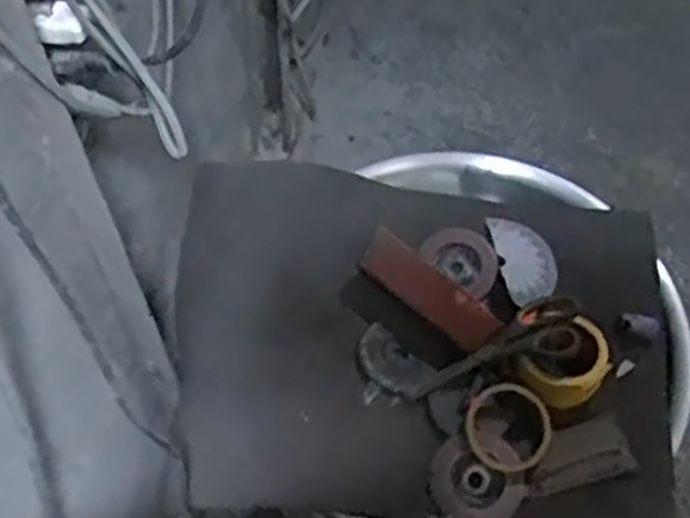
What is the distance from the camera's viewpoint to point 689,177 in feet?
4.541

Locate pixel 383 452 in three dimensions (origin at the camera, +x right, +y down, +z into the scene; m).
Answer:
(0.039, 0.198, 0.841)

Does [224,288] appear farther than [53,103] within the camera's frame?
Yes

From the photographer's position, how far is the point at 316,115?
161.8 centimetres

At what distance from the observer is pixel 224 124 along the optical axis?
49.42 inches

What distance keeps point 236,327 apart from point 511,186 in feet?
1.279

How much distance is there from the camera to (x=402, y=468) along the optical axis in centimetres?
83.2

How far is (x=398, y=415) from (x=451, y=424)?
0.055 meters

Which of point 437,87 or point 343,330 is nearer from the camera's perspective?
point 343,330

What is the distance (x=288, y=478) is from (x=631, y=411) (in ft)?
1.190

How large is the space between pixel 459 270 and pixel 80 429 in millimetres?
450

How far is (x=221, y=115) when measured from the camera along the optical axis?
4.075ft

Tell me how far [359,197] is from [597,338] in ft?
1.036

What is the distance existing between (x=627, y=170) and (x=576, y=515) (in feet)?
2.641

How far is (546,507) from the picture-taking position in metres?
0.811

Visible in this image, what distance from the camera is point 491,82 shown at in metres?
1.572

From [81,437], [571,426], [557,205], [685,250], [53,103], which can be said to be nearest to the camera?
[53,103]

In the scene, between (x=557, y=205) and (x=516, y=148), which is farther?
(x=516, y=148)

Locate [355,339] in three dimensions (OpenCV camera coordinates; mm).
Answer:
(12, 88, 903)

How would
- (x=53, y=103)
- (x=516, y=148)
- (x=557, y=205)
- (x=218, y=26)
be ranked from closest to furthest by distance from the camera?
(x=53, y=103) < (x=557, y=205) < (x=218, y=26) < (x=516, y=148)

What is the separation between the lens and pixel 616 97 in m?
1.460

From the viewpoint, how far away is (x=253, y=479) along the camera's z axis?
2.690ft

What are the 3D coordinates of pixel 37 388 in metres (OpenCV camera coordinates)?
(-0.251, 0.106, 0.675)
